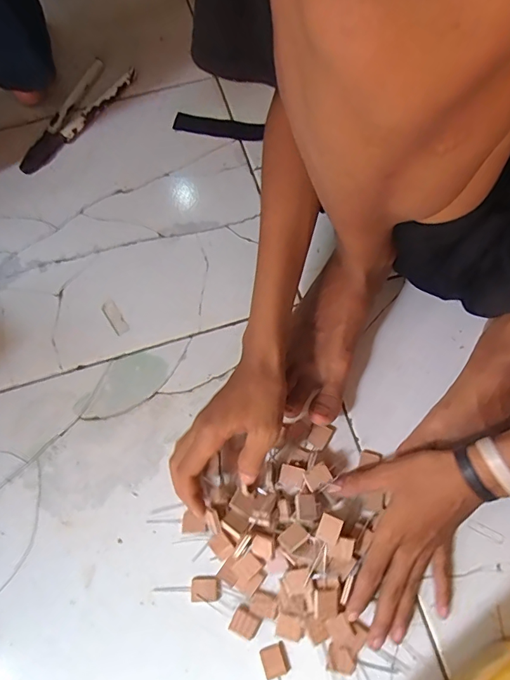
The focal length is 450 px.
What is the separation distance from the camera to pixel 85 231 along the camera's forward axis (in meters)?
0.58

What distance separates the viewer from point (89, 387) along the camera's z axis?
50.7cm

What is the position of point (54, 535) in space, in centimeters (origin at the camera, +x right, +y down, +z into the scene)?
(-20.1, 19.6, 44.9)

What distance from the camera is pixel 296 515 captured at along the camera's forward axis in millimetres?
428

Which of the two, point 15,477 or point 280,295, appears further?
point 15,477

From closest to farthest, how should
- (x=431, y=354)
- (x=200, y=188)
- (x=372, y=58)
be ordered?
(x=372, y=58)
(x=431, y=354)
(x=200, y=188)

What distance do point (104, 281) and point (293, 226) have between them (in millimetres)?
258

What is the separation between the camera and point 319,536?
41.3 cm

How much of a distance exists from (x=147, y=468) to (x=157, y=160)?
40.9 cm

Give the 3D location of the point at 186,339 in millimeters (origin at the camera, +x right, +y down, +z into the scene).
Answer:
(-81, 0, 524)

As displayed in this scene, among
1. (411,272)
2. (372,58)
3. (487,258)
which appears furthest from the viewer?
(411,272)

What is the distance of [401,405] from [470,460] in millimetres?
112

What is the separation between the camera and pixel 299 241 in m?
0.43

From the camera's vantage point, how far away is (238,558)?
427 mm

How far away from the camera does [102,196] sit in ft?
1.97

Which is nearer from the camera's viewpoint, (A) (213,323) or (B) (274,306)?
(B) (274,306)

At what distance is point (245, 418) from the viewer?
40.1 centimetres

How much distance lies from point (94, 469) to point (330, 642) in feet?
0.93

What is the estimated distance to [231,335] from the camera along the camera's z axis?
0.53m

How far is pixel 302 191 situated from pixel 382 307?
0.19 metres

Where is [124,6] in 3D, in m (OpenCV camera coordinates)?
(-0.207, -0.530, 0.711)

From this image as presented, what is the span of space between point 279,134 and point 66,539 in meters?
0.44
